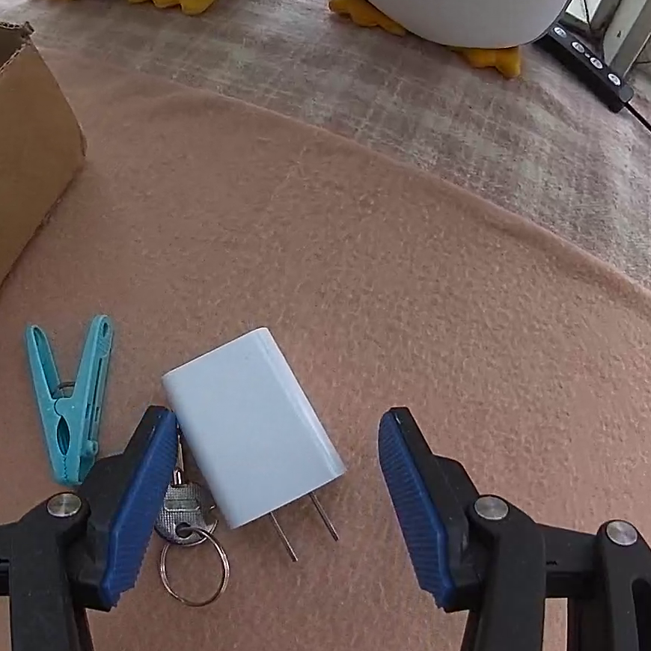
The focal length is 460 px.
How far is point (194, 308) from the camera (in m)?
0.153
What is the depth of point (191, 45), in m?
0.207
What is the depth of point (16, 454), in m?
0.136
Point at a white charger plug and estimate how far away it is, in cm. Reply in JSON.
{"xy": [252, 429], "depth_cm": 11.8}
